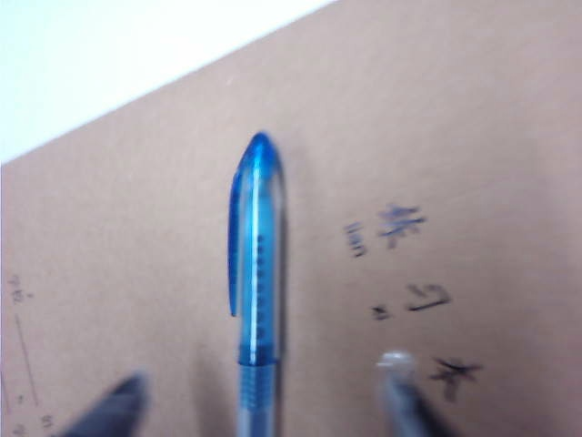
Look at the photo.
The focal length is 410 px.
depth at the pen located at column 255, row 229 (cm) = 12.1
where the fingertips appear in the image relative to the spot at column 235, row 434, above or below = above
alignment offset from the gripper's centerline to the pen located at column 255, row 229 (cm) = 0.4 to the left, 1.5 up
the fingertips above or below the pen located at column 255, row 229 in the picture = below
